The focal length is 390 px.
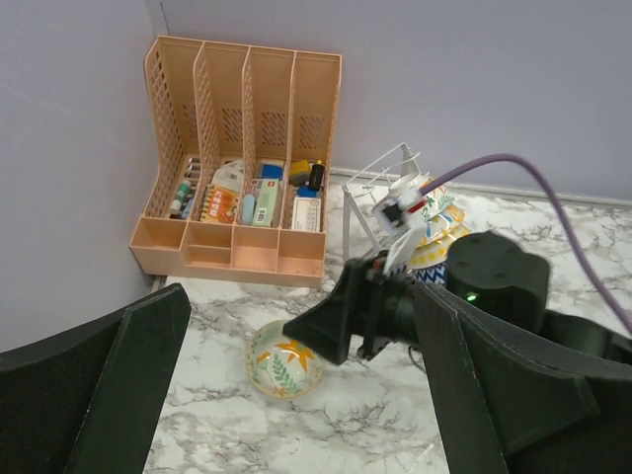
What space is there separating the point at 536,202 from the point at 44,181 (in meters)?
0.94

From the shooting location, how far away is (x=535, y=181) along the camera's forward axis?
890mm

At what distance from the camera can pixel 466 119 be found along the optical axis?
30.65 inches

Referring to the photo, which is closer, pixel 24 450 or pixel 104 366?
pixel 24 450

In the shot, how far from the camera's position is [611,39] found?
639mm

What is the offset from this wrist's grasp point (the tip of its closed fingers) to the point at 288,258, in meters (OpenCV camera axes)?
(-0.051, 0.012, 0.589)

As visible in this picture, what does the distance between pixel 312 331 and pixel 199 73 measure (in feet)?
1.72

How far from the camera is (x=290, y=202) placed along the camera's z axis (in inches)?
31.91

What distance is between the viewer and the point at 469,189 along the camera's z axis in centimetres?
90.0

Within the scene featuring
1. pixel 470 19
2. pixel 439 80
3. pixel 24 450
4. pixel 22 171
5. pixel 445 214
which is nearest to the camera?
pixel 24 450

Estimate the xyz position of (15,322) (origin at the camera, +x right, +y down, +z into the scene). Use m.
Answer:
(-0.317, 0.084, 0.399)

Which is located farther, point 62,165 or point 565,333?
point 62,165

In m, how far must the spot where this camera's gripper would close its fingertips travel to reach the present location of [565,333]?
0.26

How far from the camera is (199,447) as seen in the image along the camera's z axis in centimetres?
55.2

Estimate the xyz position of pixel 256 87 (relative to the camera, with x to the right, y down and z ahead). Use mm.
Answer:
(-121, -296, 736)

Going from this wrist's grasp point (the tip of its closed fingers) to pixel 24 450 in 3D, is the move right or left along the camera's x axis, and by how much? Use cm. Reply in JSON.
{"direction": "left", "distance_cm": 4.6}

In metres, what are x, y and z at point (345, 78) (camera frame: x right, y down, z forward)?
(0.048, -0.309, 0.728)

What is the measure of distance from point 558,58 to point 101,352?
0.82 metres

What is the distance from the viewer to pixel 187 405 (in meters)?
0.58

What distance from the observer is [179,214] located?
2.534ft

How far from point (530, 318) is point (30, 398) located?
0.29m

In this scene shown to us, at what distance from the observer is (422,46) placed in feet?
2.20

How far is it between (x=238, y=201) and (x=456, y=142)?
477mm

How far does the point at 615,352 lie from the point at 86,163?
59.6 centimetres

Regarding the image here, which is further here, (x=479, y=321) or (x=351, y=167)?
(x=351, y=167)

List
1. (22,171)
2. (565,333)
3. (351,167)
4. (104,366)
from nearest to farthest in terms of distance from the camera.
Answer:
(104,366)
(565,333)
(22,171)
(351,167)

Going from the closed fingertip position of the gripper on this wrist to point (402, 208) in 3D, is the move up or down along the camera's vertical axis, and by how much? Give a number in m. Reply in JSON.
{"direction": "up", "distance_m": 0.049}
